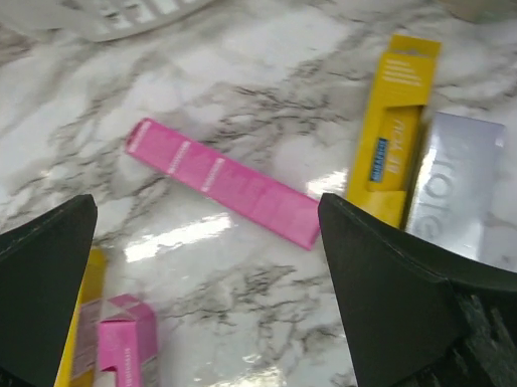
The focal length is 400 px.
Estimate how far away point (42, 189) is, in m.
0.371
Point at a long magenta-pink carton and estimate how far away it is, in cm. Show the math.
Pixel: (266, 201)
Edges: (216, 200), (236, 160)
Size in the image = √((236 - 216)² + (200 - 160)²) = 45 px
Real size ≈ 3.2 cm
Depth = focal length × real size / size in the image = 400 × 3.2 / 45 = 28.4 cm
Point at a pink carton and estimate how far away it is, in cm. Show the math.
Pixel: (128, 334)
Edges: (99, 343), (157, 343)
Size in the image = 157 - 99 = 58 px
Real size ≈ 4.4 cm
Depth = focal length × real size / size in the image = 400 × 4.4 / 58 = 30.3 cm
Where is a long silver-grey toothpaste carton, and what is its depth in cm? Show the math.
Pixel: (461, 151)
Edges: (415, 176), (492, 193)
Size in the image = √((492 - 415)² + (193 - 176)²) = 79 px
Real size ≈ 4.9 cm
Depth = focal length × real size / size in the image = 400 × 4.9 / 79 = 24.8 cm
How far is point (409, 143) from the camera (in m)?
0.278
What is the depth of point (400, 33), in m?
0.320
